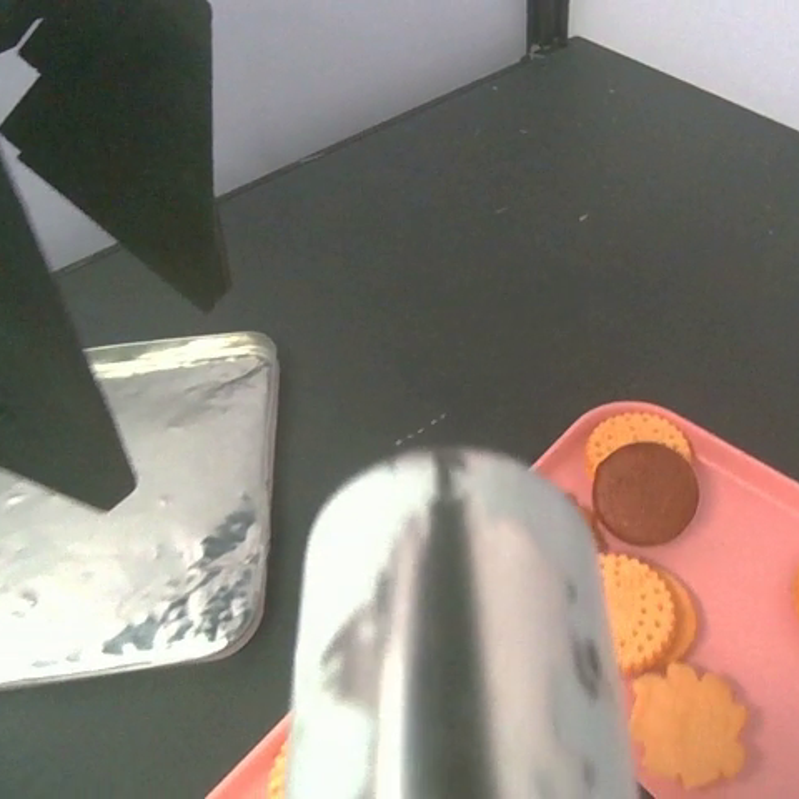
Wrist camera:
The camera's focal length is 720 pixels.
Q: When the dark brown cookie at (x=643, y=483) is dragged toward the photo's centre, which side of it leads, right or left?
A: left
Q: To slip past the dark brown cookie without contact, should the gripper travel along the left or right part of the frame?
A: left
